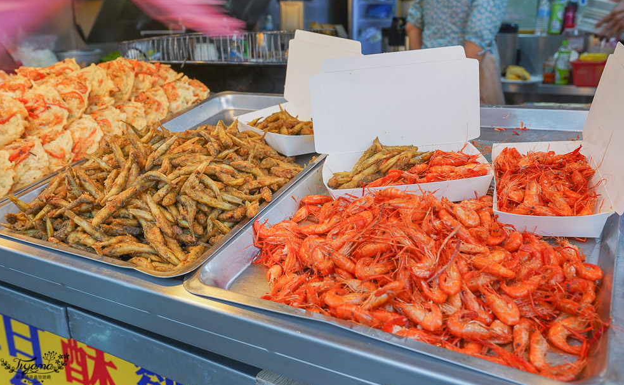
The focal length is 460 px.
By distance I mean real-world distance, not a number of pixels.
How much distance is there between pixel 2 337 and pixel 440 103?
230 centimetres

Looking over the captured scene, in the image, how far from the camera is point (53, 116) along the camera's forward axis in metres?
2.91

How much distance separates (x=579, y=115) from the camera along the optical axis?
2.76 m

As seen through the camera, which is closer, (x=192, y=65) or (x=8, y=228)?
(x=8, y=228)

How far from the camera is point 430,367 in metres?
1.06

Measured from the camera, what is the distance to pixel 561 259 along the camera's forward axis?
1431 mm

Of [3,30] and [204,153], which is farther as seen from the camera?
[3,30]

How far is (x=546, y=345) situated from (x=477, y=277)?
0.84 ft

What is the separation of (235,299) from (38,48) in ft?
18.0

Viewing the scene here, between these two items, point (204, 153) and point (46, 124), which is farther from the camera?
point (46, 124)

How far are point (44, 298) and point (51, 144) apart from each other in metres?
1.26

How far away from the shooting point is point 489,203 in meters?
1.81

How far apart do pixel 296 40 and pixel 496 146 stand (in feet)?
4.76

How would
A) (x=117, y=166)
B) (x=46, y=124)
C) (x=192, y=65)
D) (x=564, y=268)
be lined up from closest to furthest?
1. (x=564, y=268)
2. (x=117, y=166)
3. (x=46, y=124)
4. (x=192, y=65)

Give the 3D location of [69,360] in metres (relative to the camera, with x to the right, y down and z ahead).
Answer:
(-1.01, 0.70, 1.91)

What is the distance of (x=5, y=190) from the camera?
2411 mm

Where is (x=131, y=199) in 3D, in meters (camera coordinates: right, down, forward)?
(-0.78, 0.03, 1.96)

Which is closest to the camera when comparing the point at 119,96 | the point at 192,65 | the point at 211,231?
the point at 211,231

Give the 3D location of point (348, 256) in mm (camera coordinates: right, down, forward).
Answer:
(118, 210, 1499)

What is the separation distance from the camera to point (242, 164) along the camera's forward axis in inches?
86.7

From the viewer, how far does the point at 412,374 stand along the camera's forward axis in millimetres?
1067

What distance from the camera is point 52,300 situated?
1.76 metres

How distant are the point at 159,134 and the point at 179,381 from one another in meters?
1.36
